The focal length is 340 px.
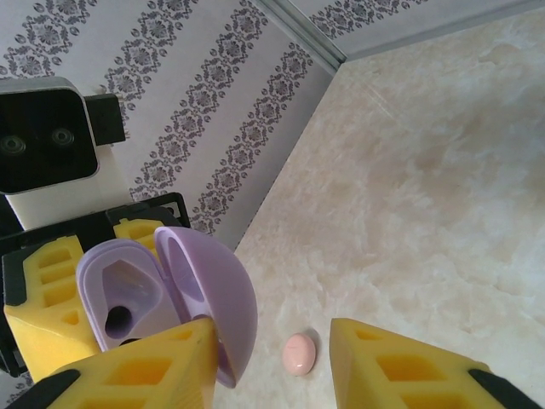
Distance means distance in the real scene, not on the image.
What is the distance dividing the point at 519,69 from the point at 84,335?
453 mm

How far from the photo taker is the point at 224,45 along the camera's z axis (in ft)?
2.231

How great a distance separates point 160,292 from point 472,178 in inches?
13.64

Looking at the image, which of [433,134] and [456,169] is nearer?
[456,169]

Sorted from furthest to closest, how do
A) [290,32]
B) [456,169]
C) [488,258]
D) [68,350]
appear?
1. [290,32]
2. [456,169]
3. [488,258]
4. [68,350]

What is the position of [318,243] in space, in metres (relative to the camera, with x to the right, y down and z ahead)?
(0.068, 0.052, 0.498)

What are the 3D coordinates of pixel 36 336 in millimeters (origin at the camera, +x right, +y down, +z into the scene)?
(-70, 38, 98)

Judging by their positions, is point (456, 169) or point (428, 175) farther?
point (428, 175)

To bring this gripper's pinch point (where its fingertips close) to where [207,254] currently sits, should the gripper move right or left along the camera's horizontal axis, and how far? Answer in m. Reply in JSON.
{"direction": "left", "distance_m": 0.018}

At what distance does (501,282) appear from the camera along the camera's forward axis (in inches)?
10.90

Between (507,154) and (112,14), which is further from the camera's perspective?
(112,14)

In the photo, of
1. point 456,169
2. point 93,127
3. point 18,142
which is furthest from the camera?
point 456,169

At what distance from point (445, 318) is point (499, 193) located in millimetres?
128

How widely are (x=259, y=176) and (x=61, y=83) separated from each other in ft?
2.093

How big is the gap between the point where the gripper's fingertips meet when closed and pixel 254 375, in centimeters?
43.2

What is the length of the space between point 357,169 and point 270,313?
257 mm

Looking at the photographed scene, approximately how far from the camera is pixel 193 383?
0.070m

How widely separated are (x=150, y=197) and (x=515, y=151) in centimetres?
61.0

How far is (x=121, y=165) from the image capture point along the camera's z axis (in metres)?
0.653

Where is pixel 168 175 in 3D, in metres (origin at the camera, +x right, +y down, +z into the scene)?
(-0.216, -0.067, 0.693)

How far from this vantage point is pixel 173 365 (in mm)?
66

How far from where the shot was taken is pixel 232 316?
0.296ft

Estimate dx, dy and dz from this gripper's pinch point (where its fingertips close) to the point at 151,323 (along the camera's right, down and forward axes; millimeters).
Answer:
(-36, -2, 3)

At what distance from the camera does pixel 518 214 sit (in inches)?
11.46

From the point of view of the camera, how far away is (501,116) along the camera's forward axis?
1.147 ft

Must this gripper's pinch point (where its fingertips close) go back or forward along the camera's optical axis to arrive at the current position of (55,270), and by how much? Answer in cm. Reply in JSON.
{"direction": "forward", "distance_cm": 2.6}

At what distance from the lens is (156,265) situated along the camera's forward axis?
0.336 feet
